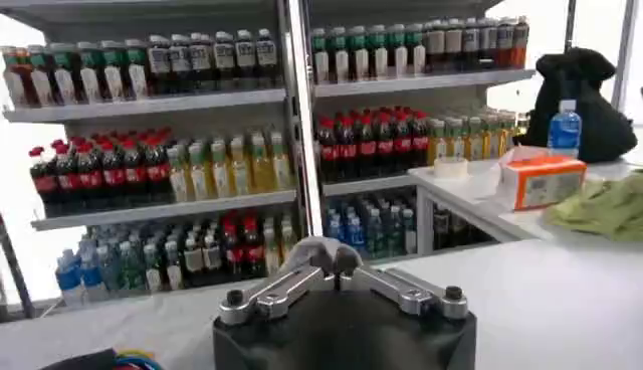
The camera sees the spot at (167, 166) at a depth of 116 centimeters.
Comparing the spot at (179, 116) with the spot at (492, 207), the object at greater depth is the spot at (179, 116).
The camera sees the spot at (134, 206) at a depth of 115 centimeters.
